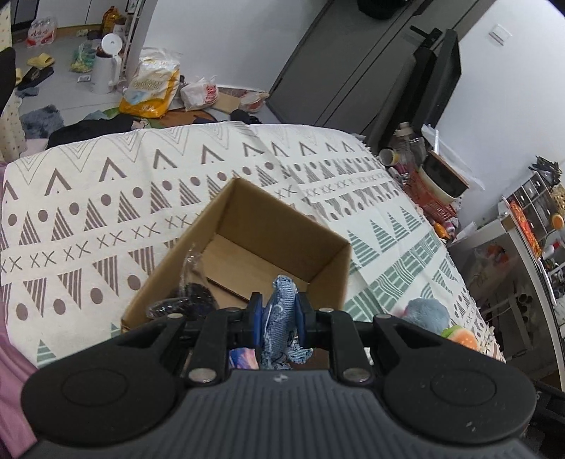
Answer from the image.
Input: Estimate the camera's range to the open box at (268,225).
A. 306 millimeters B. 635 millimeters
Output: A
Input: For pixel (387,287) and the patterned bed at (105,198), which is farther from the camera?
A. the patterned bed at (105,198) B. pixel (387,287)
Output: B
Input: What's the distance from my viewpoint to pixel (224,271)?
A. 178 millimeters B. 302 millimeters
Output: B
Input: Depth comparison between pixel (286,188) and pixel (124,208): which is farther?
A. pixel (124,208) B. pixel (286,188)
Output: B
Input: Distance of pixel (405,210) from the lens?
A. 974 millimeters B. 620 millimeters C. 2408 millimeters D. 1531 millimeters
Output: B
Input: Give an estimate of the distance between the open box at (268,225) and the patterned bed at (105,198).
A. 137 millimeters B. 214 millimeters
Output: B
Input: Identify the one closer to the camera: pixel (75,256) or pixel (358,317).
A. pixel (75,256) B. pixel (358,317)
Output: A
